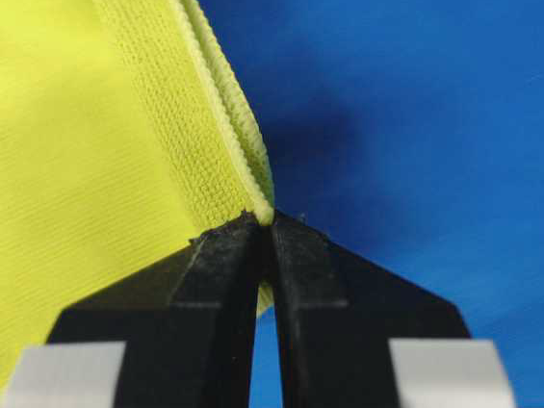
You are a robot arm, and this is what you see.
The estimated depth of pixel (506, 50) from the camera is 22 cm.
The estimated depth of pixel (532, 65) from the camera is 22 cm.
The actual distance between pixel (532, 65) and pixel (506, 50) is close to 1 cm.
Pixel (540, 324) and pixel (457, 105) sit about 8 cm from each other.
The camera sees pixel (457, 105) at a depth of 22 cm.
The distance from the camera to pixel (484, 158) is 22 cm.
Along the camera's viewing axis, pixel (437, 108) is 22 cm out.
